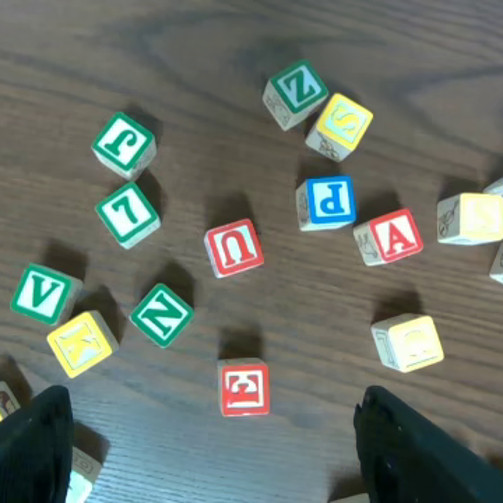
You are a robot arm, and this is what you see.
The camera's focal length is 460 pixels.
**Question:** Suppose the yellow block seen at (83,341) moved straight down the image without any sideways drift. Would it end up in the right half of the frame?
(A) no
(B) yes
**Answer:** (A) no

**Question:** In pixel coordinates, is x of the yellow block seen at (83,341) minus x of the red-framed cube seen at (231,239) positive or negative?
(A) positive
(B) negative
**Answer:** (B) negative

**Question:** Trimming the picture strip by strip from its top, does the red-framed cube seen at (231,239) survive longer than the yellow block seen at (83,341)?
(A) yes
(B) no
**Answer:** (B) no

